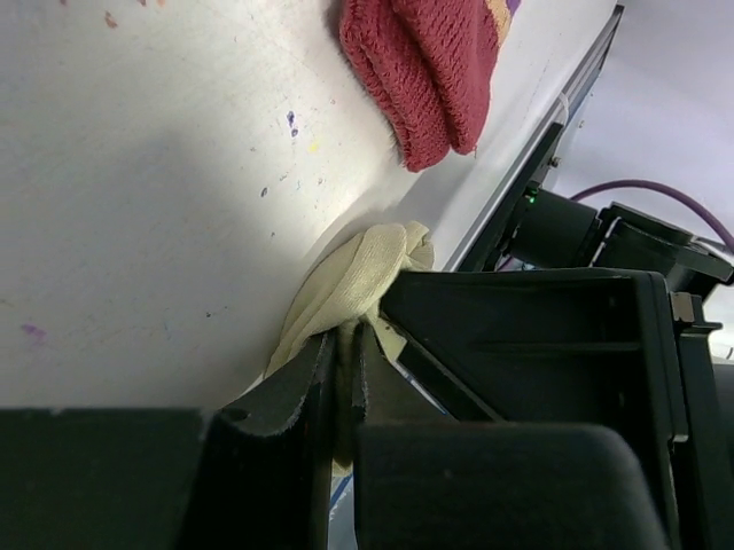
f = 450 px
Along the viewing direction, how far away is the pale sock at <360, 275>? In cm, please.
13.5 cm.

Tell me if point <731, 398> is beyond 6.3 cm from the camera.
Yes.

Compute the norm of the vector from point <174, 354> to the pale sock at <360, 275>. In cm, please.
5.7 cm.

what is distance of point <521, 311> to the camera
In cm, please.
14.5 cm.

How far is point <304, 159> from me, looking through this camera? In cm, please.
10.8 cm.

